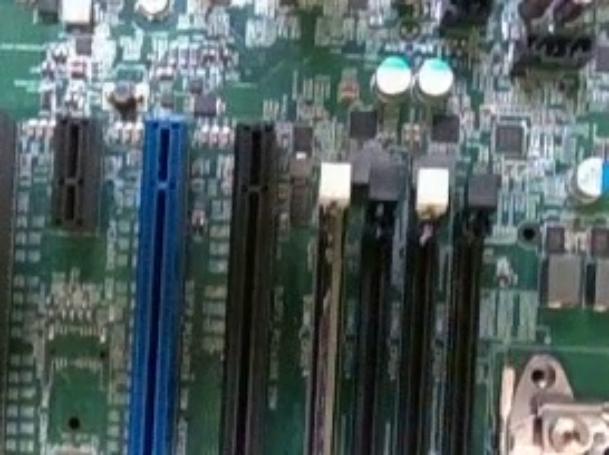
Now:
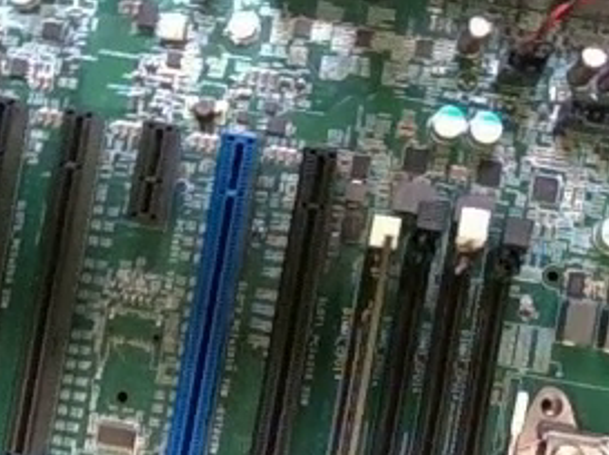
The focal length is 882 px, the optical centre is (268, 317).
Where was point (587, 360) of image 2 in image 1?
[577, 321]
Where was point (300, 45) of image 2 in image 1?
[220, 13]
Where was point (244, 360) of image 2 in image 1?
[200, 367]
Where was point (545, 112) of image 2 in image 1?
[499, 53]
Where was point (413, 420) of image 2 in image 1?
[394, 410]
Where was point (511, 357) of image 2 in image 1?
[494, 328]
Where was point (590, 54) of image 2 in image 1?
out of view
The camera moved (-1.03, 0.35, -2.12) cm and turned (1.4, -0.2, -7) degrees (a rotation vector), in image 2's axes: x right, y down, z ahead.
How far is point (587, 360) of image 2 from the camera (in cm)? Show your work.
Match in image 1: (577, 321)
Lens distortion: small
Corrected for the turn = (577, 321) rotated by (-1.4, 0.2, 7) degrees = (577, 380)
Disparity in y = 380 - 360 = 20 px
Pixels from centre = 380 - 317 = 63 px
Depth = (focal length · move down - pixels from centre · move ahead) / disparity = (882 · 0.35 - 63 · (-2.12)) / 20 = (308.7 - (-133.56)) / 20 = 442.26 / 20 = 22.1 cm
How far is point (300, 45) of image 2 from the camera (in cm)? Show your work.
Match in image 1: (220, 13)
Lens distortion: small
Corrected for the turn = (220, 13) rotated by (-1.4, 0.2, 7) degrees = (259, 34)
Disparity in x = 259 - 300 = -41 px
Pixels from centre = 259 - 268 = -9 px
Depth = (focal length · move right - pixels from centre · move ahead) / disparity = (882 · (-1.03) - (-9) · (-2.12)) / (-41) = (-908.46 - 19.08) / (-41) = -927.54 / (-41) = 22.6 cm
